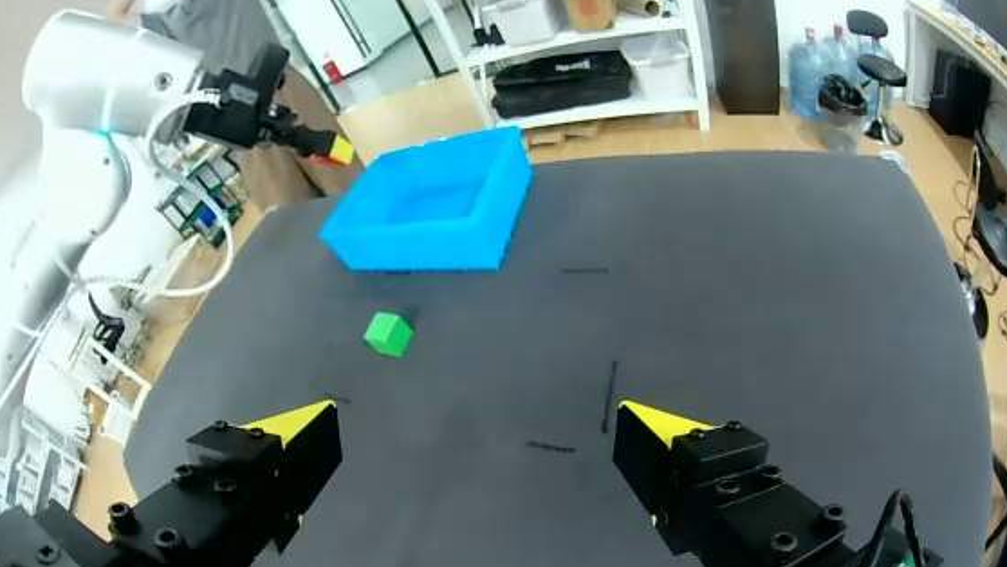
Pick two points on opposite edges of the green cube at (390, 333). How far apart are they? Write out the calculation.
True size ≈ 4.5 cm
Endpoints: (369, 325), (411, 342)
Size in the image = √((411 - 369)² + (342 - 325)²) = 45 px
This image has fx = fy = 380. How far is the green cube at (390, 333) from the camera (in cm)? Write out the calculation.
Distance from the camera = focal length · true size / size in the image = 380 · 4.5 / 45 = 38.0 cm
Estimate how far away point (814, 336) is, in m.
0.21
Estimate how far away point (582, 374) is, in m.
0.28
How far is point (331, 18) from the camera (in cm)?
309.5
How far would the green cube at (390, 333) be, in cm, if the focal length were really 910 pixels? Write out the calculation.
Distance from the camera = focal length · true size / size in the image = 910 · 4.5 / 45 = 91.0 cm
